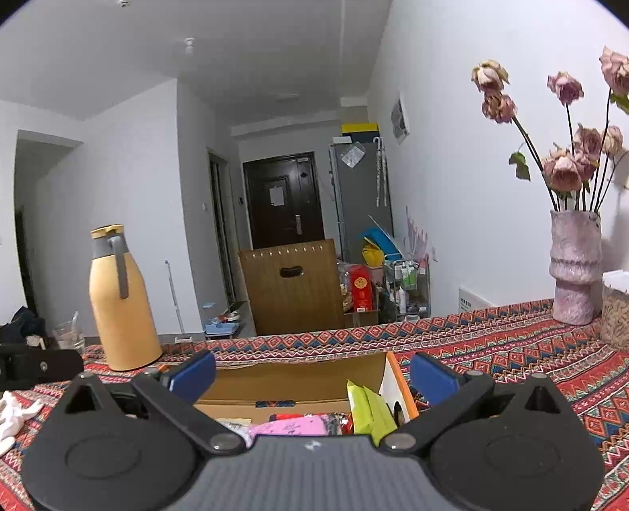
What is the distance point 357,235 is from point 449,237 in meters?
1.53

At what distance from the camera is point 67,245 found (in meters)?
2.70

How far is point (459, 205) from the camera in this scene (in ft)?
4.47

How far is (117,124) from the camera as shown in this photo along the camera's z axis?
2.54m

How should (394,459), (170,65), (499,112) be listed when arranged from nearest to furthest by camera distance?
1. (394,459)
2. (499,112)
3. (170,65)

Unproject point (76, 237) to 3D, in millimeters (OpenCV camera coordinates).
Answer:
(-2797, -295, 2688)

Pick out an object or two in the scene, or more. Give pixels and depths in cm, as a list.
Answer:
- upright lime-green packet (369, 407): 27.6 cm
- pink packet (289, 427): 22.8 cm

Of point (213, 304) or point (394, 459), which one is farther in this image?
point (213, 304)

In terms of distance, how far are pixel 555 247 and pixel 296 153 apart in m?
4.61

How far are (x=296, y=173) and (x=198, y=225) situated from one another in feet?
7.42

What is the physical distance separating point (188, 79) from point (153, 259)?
1.94 metres

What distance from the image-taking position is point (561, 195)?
419 mm

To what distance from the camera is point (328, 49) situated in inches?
94.33

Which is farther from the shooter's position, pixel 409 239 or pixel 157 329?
pixel 157 329

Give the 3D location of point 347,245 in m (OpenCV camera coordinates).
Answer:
(0.334, -0.100, 3.069)

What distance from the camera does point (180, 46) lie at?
194.1 cm

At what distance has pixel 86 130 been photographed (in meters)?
2.55

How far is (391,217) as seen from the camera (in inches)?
118.23
